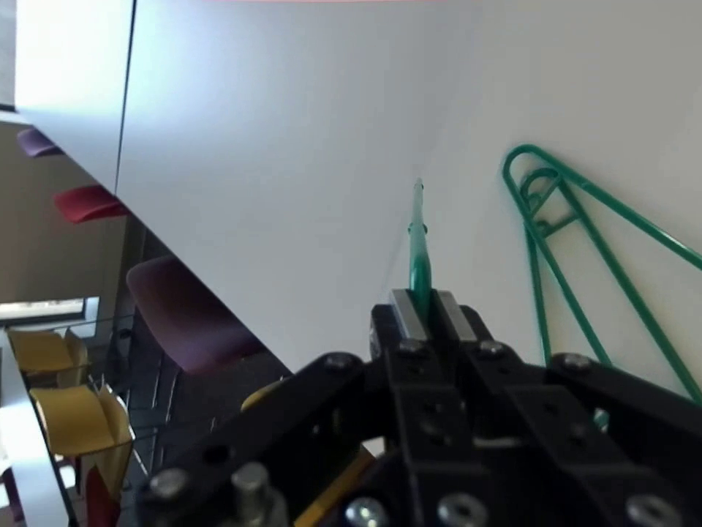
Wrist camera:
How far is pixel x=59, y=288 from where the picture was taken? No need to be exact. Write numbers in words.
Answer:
three hundred twenty-nine centimetres
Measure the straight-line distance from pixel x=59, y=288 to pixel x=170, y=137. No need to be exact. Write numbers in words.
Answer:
two hundred seventy-one centimetres
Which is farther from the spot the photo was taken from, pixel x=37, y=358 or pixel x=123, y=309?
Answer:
pixel x=123, y=309
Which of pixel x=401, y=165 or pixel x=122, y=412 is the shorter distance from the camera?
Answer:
pixel x=401, y=165
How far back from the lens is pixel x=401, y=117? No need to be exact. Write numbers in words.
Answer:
sixty-four centimetres
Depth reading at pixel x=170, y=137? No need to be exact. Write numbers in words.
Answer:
one hundred twelve centimetres
